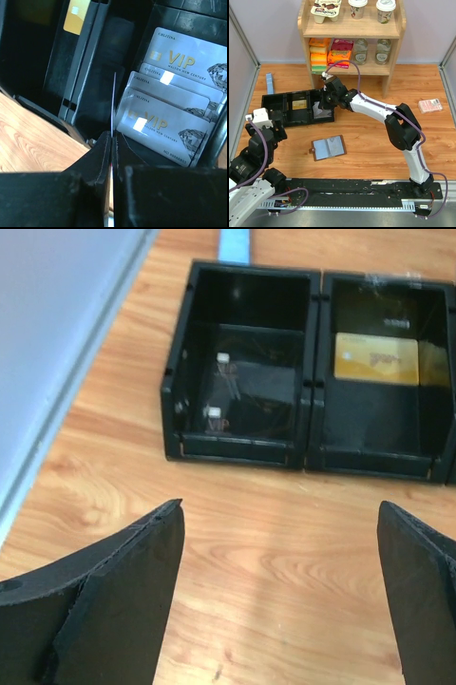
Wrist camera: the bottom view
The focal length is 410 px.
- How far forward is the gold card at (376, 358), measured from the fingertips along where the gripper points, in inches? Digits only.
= 10.6
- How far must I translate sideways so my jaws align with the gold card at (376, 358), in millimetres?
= right by 96
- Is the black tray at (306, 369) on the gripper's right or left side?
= right
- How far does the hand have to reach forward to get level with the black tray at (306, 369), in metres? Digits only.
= 0.185
